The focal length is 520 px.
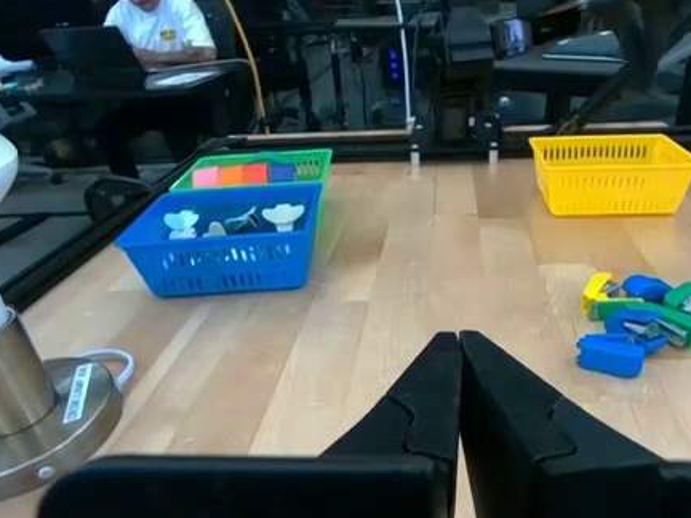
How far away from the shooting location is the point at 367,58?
112.30 inches

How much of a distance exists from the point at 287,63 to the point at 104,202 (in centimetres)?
253.8

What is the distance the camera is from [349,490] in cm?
3.5

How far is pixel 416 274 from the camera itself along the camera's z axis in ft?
1.434

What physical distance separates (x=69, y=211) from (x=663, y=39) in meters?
3.681

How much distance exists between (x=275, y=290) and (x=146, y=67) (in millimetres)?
2130

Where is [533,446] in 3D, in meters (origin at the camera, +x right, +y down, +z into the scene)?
(0.022, 0.022, 0.058)

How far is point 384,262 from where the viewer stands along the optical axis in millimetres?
461

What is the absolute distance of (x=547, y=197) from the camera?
1.644 feet

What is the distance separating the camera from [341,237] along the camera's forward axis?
1.705 feet

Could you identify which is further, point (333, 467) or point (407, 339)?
point (407, 339)

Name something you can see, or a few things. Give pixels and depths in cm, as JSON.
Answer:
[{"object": "table", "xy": [386, 291], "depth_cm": 41.8}]

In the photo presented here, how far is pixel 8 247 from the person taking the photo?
307.5cm

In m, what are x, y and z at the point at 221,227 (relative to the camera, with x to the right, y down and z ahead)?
(-0.109, -0.028, 0.478)

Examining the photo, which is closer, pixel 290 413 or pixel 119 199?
pixel 290 413

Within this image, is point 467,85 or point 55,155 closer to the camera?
point 467,85

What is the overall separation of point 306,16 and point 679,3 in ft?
8.871

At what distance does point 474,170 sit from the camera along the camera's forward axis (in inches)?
26.02
